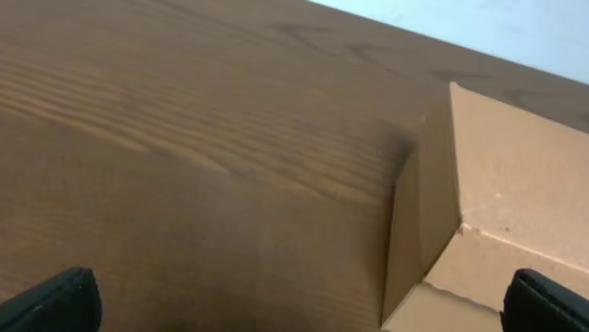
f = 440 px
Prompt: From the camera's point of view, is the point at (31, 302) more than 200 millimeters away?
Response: no

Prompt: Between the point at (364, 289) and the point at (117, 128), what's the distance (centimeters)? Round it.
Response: Best guess: 22 centimeters.

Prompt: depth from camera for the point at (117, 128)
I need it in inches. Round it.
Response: It's roughly 13 inches from the lens.

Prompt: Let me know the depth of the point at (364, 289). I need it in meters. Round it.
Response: Close to 0.29 meters.

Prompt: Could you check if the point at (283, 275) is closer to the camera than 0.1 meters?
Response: no

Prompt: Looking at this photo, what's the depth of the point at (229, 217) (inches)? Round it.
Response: 12 inches from the camera.

